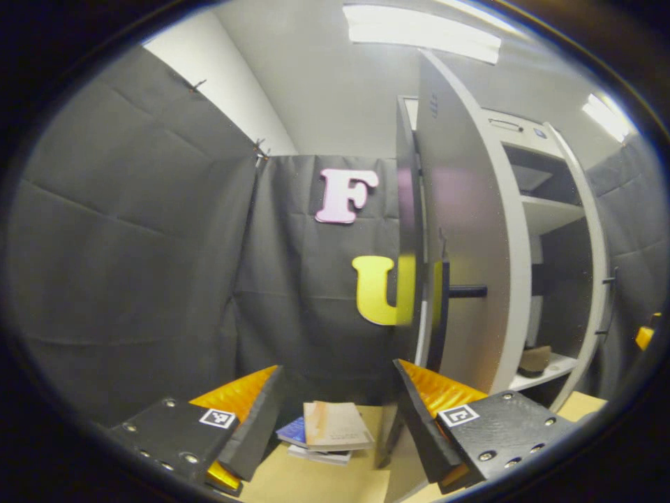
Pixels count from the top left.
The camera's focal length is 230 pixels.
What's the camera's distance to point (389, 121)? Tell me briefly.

Estimated at 204.8cm.

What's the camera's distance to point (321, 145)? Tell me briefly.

Estimated at 263.4cm.

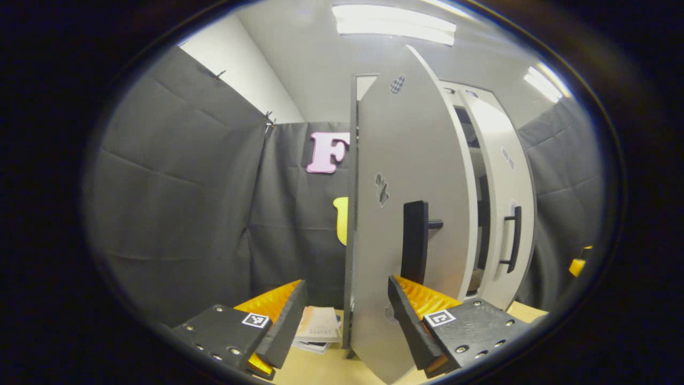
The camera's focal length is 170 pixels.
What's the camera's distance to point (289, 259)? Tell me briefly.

Estimated at 90.0cm.

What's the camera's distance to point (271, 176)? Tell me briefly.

Estimated at 105.1cm.

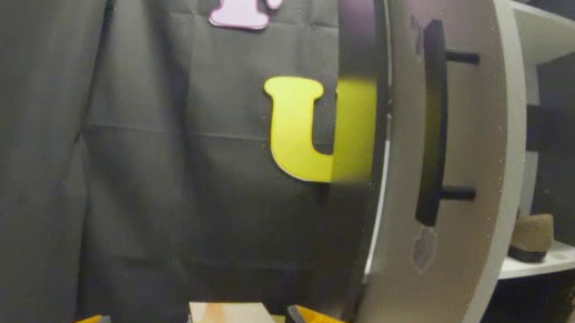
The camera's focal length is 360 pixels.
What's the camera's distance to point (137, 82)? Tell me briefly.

Estimated at 95.5cm.

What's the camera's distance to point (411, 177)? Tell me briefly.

Estimated at 37.6cm.

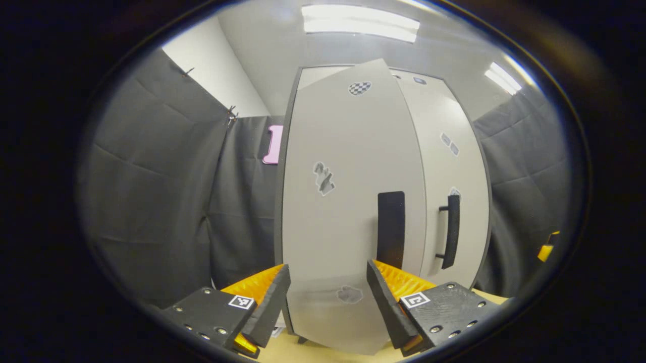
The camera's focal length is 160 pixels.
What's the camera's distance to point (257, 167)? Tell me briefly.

Estimated at 99.6cm.

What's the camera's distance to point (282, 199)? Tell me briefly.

Estimated at 33.4cm.

